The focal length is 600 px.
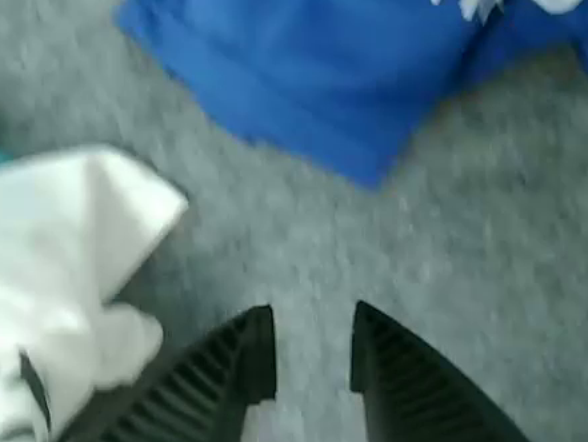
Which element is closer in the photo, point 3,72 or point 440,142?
point 440,142

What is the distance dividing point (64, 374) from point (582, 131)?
210 mm

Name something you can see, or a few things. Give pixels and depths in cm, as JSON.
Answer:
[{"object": "bare grey table cover", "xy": [524, 299], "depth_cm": 23.6}]

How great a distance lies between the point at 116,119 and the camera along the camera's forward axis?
0.833 ft

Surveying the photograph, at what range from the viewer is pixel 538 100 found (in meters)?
0.23

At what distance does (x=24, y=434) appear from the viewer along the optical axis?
0.559ft

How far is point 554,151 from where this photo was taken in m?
0.23

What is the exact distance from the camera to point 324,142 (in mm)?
230

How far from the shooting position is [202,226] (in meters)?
0.25

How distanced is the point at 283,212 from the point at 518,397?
0.390ft

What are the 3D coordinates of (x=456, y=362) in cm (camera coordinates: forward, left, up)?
(24.0, -6.5, -5.7)

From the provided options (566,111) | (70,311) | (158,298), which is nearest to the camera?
(70,311)

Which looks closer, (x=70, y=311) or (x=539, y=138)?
(x=70, y=311)

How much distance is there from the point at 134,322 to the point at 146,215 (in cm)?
4.3

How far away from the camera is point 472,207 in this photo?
0.779 ft

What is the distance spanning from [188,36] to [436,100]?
9.9 cm

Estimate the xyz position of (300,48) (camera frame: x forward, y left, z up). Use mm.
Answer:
(223, -2, 64)

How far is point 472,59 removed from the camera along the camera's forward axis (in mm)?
227
